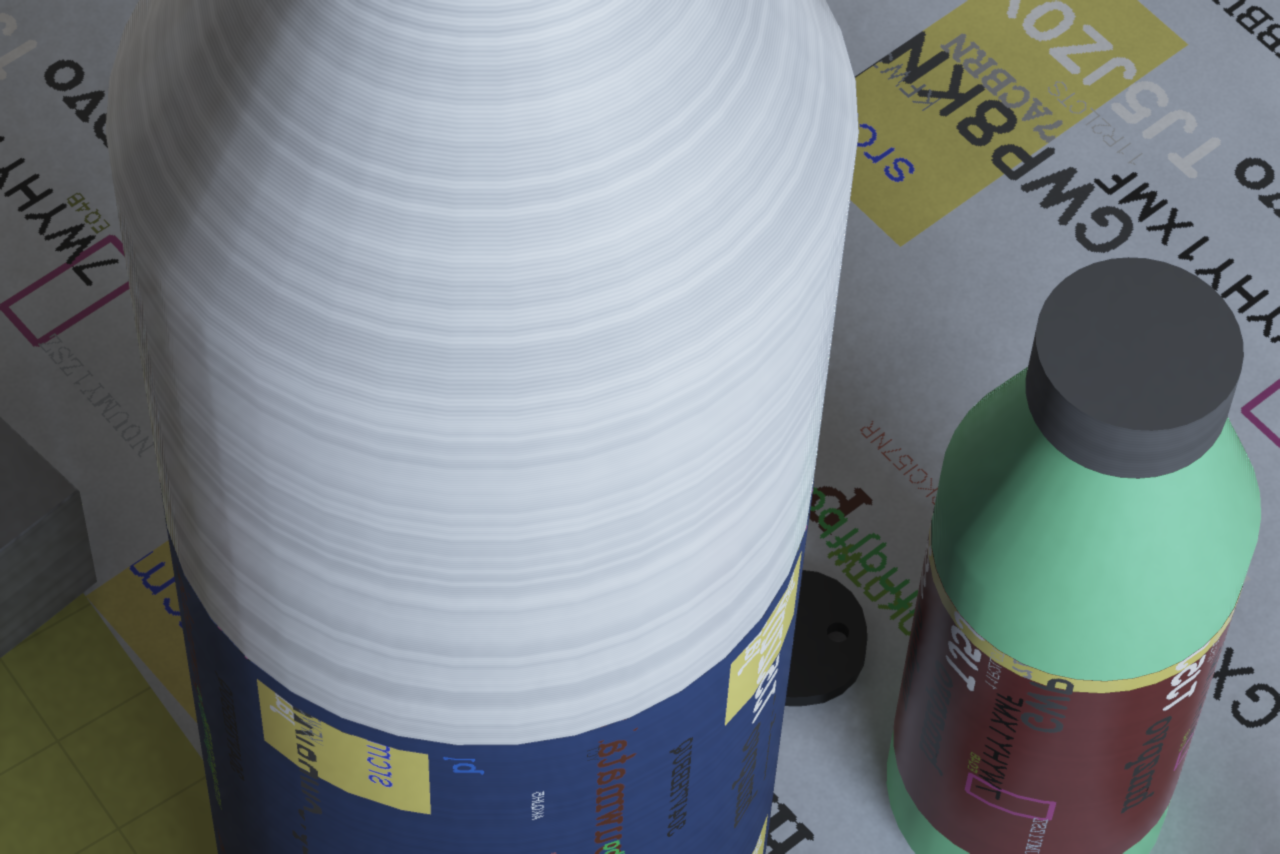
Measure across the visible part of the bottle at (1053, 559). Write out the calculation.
Real size ≈ 4.9 cm
Opposite edges: (928, 536), (1239, 594)
Apparent size = √((1239 − 928)² + (594 − 536)²) = 316 px
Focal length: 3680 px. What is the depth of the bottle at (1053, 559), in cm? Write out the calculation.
Distance = focal length × real size / apparent size = 3680 × 4.9 / 316 = 57.1 cm
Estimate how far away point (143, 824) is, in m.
0.637
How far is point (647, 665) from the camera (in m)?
0.466
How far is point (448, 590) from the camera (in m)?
0.440
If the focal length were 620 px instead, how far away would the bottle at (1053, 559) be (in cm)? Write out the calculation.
Distance = focal length × real size / apparent size = 620 × 4.9 / 316 = 9.6 cm
